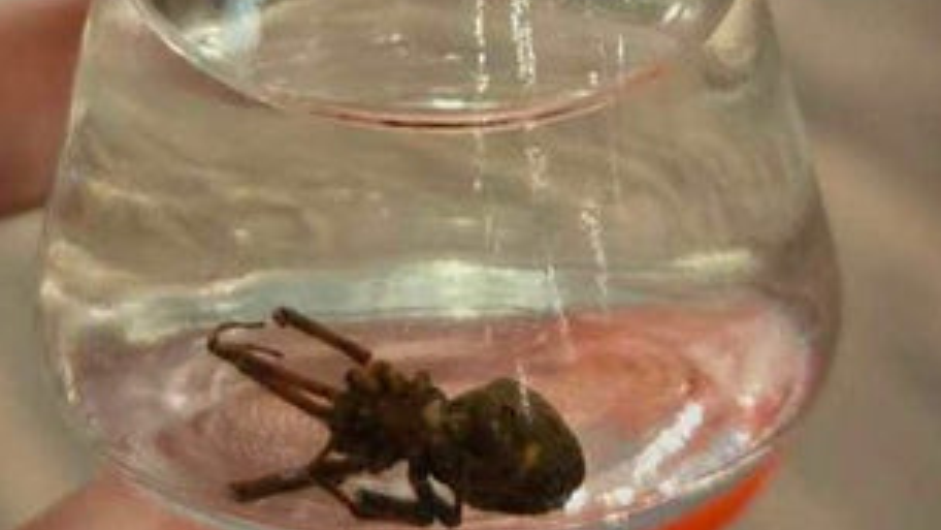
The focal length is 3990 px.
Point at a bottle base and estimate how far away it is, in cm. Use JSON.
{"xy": [552, 354], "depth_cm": 19.6}
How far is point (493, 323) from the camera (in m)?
0.196
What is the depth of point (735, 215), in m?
0.204
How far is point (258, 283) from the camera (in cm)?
19.7
